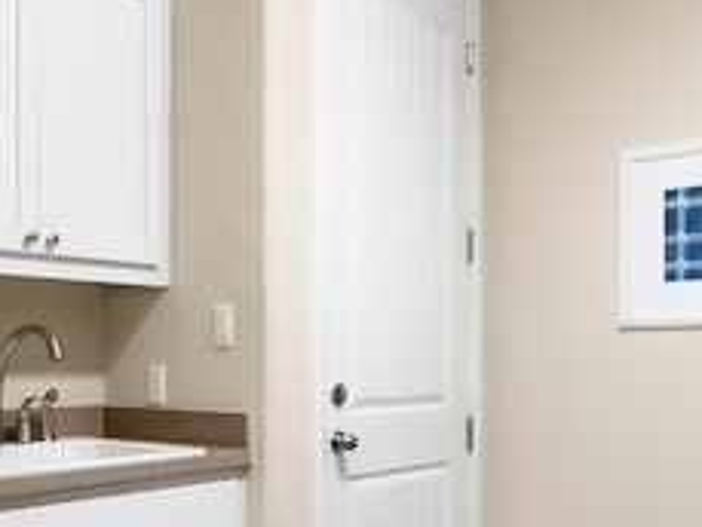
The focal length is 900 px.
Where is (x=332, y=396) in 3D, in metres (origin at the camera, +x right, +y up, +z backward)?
(-0.06, -0.39, -2.58)

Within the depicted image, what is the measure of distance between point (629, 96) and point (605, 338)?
30.4 inches

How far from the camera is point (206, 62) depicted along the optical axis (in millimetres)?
2567

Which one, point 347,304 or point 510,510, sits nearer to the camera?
point 347,304

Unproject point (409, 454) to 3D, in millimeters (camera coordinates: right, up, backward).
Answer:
(177, -618, -2866)

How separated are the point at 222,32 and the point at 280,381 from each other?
0.98m

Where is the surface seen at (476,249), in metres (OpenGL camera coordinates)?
(0.43, 0.04, -3.26)

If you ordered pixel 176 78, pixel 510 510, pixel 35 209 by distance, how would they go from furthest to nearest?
pixel 510 510 > pixel 176 78 > pixel 35 209

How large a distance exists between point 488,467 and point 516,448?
0.12m

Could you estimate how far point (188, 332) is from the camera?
2540 mm

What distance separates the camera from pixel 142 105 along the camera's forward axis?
2547 mm

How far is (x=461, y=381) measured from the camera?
315 centimetres

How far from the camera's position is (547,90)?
10.6 feet

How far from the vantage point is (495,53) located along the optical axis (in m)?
3.36

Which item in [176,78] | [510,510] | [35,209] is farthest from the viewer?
[510,510]

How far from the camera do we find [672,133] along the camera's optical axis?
2956 millimetres

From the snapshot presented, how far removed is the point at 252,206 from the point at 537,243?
3.91 ft

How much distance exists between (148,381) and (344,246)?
27.7 inches

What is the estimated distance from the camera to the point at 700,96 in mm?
2919

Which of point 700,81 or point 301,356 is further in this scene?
point 700,81

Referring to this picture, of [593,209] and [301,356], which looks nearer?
[301,356]

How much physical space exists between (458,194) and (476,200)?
11cm

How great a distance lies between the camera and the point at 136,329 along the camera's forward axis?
2667mm
